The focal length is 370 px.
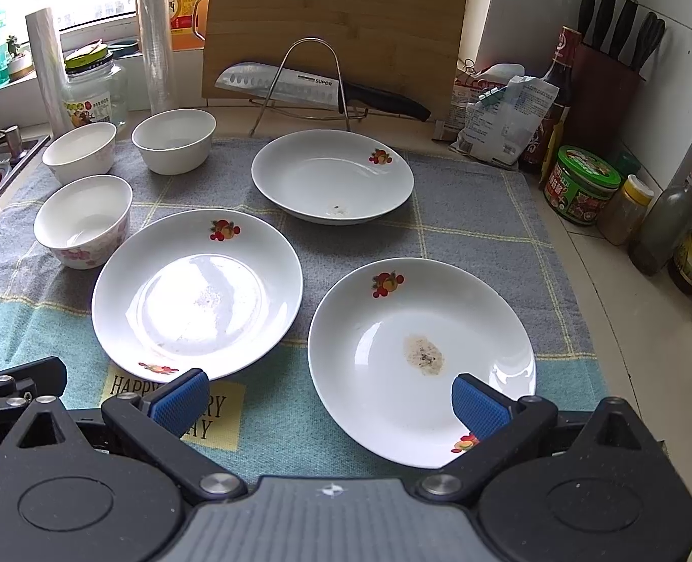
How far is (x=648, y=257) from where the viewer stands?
41.1 centimetres

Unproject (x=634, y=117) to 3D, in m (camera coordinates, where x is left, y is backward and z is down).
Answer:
(-0.464, -0.431, -0.262)

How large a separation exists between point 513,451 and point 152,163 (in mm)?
458

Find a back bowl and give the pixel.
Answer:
(174,140)

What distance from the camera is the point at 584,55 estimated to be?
1.299 feet

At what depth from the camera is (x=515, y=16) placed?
439 millimetres

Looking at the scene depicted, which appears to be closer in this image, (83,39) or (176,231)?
(176,231)

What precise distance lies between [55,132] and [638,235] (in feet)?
3.143

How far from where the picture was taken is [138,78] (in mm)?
497

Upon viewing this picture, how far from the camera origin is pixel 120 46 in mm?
476

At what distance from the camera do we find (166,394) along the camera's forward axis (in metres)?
0.101

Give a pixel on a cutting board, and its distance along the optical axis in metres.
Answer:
[335,27], 0.423 metres

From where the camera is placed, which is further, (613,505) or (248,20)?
(248,20)

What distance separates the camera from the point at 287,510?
0.159 ft

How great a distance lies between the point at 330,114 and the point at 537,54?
1.195ft

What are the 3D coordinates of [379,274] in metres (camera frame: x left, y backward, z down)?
(-0.029, -0.323, -0.006)

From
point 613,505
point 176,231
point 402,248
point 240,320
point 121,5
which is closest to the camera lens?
point 613,505

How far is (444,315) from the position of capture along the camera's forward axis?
32.7 centimetres

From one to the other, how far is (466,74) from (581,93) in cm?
18.4

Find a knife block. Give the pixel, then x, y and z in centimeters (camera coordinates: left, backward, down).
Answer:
[608,77], at (-39.4, -39.9, -30.3)

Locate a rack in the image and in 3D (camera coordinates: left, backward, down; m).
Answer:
(274, 81), at (0.093, -0.450, -0.268)
